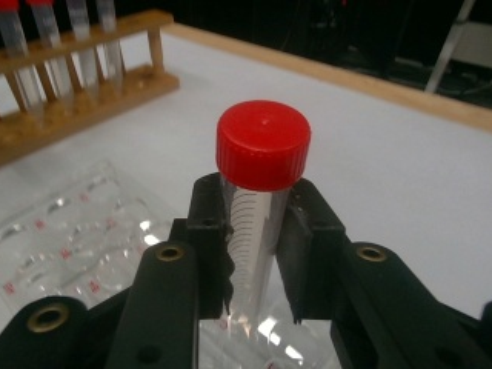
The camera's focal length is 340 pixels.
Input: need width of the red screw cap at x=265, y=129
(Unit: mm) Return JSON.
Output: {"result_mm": 16}
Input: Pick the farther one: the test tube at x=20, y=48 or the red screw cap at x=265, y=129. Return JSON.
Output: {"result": "test tube"}
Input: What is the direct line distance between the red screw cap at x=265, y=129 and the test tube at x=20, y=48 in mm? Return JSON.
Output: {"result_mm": 305}
